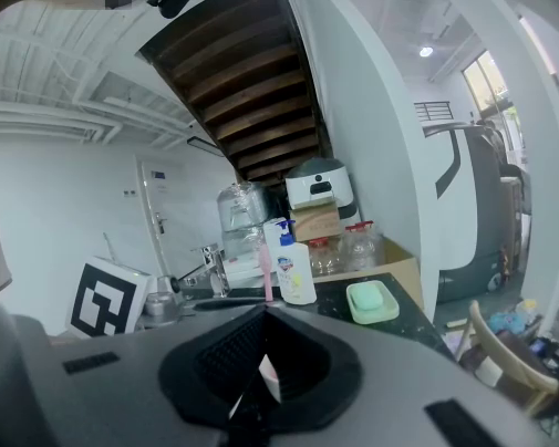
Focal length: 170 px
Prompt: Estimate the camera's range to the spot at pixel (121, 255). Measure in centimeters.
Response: 156.9

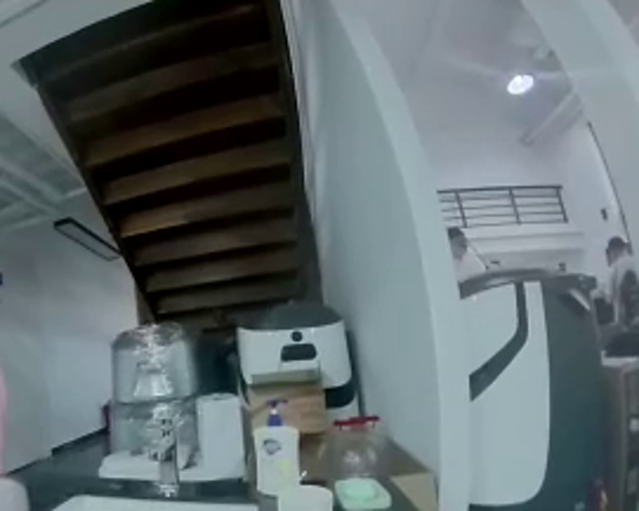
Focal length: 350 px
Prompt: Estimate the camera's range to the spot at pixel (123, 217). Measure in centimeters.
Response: 216.4

